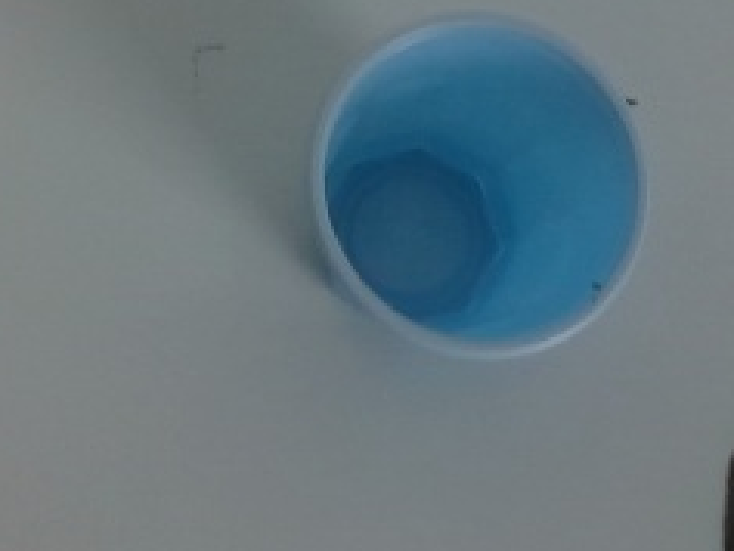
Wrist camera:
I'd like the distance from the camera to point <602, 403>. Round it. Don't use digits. Thirty-seven centimetres
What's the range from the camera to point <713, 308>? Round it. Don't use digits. Thirty-seven centimetres
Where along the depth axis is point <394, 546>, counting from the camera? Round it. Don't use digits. Thirty-five centimetres
